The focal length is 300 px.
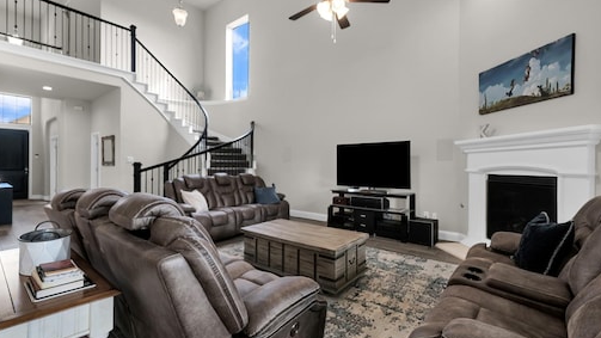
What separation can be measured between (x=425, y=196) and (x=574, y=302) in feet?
11.0

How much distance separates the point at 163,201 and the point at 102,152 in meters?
6.98

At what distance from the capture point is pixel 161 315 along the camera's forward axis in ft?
4.00

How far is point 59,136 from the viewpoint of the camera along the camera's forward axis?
815cm

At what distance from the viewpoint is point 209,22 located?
902cm

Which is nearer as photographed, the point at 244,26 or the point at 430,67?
the point at 430,67

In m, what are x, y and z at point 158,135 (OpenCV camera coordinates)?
(-3.18, -0.76, 6.98)

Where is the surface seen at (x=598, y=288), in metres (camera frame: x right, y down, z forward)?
(1.27, 0.51, 1.20)

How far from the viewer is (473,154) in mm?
3900

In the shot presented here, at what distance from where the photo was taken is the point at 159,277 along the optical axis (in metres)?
1.07

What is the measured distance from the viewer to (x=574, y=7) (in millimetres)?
2895

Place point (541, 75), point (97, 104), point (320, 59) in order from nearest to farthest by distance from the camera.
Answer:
point (541, 75) → point (320, 59) → point (97, 104)

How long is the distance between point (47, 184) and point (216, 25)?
7.13 m

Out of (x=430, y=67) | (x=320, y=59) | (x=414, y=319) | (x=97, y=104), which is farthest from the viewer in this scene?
(x=97, y=104)

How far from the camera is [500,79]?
11.9 feet

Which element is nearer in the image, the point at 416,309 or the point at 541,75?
the point at 416,309

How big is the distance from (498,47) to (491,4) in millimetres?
593

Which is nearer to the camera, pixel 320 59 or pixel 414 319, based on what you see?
pixel 414 319

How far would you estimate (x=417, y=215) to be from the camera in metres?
4.65

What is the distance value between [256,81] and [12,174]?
8.26 metres

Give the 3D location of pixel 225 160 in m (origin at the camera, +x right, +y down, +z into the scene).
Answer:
(-1.67, -0.19, 6.89)

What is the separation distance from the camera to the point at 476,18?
154 inches

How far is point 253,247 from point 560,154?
3423 millimetres
